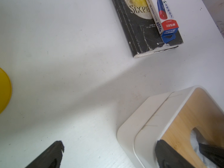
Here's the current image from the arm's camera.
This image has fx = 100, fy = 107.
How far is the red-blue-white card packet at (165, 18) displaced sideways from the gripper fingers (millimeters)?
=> right by 133 millimeters
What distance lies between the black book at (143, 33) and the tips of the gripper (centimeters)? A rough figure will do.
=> 23 centimeters
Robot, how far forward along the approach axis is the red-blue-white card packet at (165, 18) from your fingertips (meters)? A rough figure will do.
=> 0.22 meters
